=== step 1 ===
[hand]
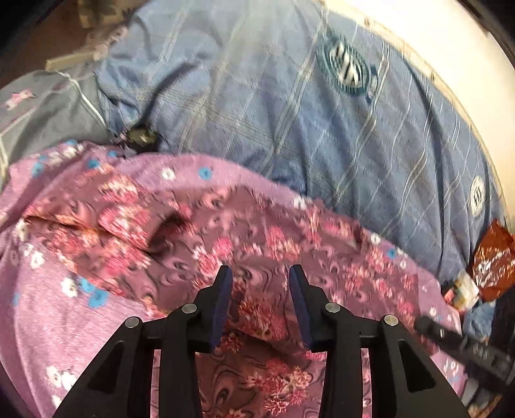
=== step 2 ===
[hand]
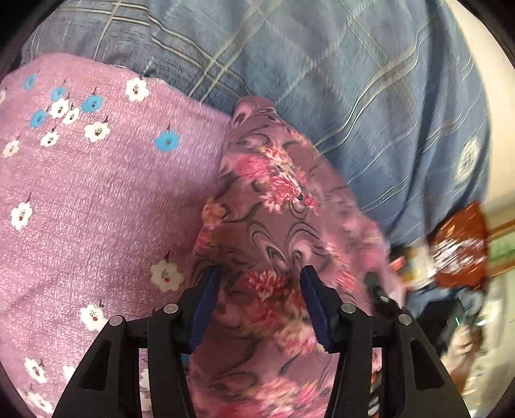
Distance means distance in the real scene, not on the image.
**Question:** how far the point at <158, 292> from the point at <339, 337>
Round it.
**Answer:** About 4 inches.

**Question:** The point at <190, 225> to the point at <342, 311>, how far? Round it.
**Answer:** I'd say 4 inches.

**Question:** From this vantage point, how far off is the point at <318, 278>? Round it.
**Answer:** The point at <318, 278> sits about 4 inches away.

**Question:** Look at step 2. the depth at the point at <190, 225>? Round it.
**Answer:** Roughly 5 inches.

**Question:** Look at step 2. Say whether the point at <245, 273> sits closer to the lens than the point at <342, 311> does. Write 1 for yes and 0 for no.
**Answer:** 0

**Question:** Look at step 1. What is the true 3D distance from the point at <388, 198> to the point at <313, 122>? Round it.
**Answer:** approx 6 inches

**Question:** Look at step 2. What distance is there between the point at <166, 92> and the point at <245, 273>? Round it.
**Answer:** They're about 6 inches apart.

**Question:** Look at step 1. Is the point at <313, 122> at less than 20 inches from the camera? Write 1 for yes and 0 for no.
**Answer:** 1

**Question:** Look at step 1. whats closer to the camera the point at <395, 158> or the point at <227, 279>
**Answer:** The point at <227, 279> is closer to the camera.

